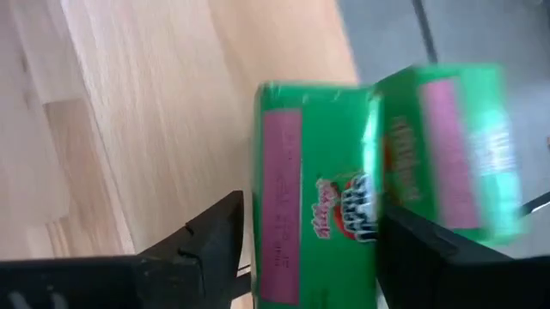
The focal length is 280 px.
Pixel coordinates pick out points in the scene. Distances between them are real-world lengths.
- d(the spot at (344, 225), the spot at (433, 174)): 4.2 centimeters
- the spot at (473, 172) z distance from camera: 9.6 centimeters
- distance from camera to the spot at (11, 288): 3.6 centimeters
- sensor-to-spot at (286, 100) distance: 8.4 centimeters
